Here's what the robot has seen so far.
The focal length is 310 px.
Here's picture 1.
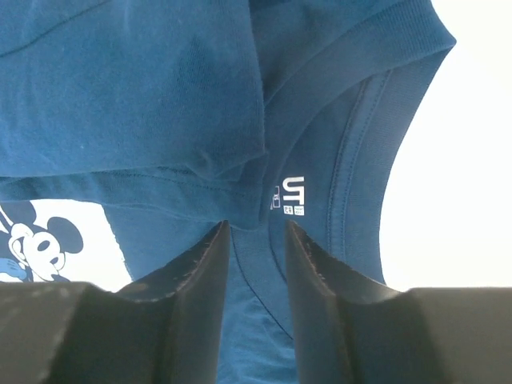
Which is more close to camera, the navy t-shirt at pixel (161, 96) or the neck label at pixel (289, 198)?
the navy t-shirt
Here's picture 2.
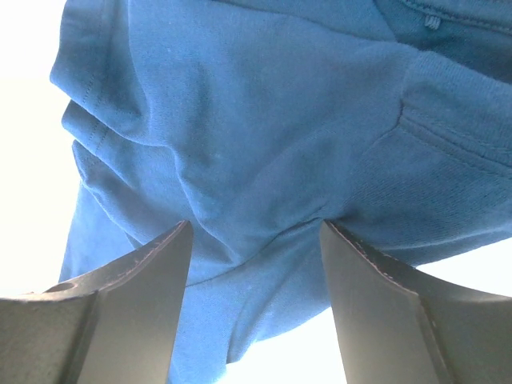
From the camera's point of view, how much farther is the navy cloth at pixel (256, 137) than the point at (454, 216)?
5.8 cm
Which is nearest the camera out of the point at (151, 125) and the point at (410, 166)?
the point at (410, 166)
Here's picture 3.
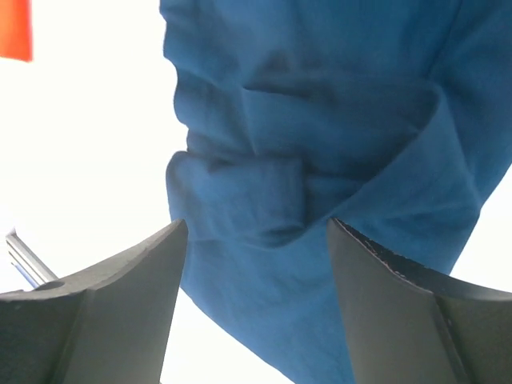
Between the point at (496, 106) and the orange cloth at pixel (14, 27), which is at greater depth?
the orange cloth at pixel (14, 27)
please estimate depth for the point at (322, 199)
18.1 cm
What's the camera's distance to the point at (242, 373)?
31.0 cm
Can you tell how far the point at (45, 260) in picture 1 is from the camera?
21.8 cm
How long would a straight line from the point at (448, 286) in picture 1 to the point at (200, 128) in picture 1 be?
15.9 cm
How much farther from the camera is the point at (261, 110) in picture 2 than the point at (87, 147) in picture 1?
4.8 cm
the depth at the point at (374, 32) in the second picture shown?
13.1 cm
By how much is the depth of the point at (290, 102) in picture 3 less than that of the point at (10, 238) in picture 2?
30.5 cm
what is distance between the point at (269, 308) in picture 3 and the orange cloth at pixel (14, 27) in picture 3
41.9 cm
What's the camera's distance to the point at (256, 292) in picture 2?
19.3 cm
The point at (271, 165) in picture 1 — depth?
15.5 cm
